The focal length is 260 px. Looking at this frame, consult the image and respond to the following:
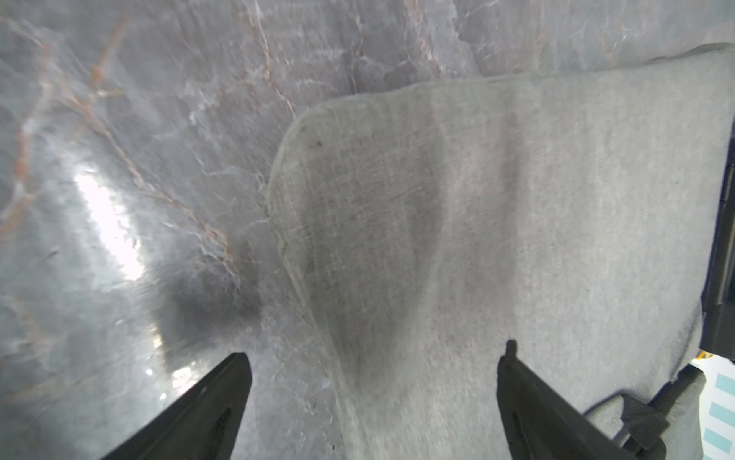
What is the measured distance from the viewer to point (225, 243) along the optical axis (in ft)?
0.334

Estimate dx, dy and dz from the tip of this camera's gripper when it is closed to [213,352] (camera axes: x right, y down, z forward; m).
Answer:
(-0.064, -0.001, 0.011)

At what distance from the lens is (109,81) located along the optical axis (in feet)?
0.264

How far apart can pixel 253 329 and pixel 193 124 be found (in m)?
0.080

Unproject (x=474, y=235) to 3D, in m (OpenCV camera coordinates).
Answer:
(0.053, 0.005, 0.129)

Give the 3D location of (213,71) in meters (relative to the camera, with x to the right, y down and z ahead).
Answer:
(-0.055, -0.051, 0.091)

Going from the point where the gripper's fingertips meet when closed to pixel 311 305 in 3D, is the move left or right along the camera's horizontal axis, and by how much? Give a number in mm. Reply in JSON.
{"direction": "left", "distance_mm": 27}

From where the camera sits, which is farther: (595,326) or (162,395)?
(595,326)

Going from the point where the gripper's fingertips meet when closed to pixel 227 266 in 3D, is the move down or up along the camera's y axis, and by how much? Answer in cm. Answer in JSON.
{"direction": "up", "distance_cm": 3.5}

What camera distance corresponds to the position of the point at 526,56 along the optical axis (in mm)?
147

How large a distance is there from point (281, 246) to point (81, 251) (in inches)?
2.48

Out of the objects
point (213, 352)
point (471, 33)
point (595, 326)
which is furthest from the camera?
point (595, 326)

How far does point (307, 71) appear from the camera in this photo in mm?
104

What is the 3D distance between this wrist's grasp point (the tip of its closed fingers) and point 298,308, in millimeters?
42

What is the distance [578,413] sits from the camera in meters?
0.067

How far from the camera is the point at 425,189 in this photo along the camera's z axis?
0.120 m

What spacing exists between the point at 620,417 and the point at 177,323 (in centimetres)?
33.8

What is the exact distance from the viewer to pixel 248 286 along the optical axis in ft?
0.354

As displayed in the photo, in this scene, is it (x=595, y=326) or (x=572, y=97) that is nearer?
(x=572, y=97)

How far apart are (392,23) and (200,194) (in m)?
0.106

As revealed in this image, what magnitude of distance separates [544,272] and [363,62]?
0.142 m

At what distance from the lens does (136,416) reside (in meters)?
0.099

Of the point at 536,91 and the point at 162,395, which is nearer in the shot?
the point at 162,395

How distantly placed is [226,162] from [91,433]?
0.105m

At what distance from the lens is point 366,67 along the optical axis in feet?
0.372

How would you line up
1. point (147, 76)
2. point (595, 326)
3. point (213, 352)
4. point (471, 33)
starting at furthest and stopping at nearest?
1. point (595, 326)
2. point (471, 33)
3. point (213, 352)
4. point (147, 76)

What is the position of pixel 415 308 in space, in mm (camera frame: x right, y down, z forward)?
(25, 40, 133)
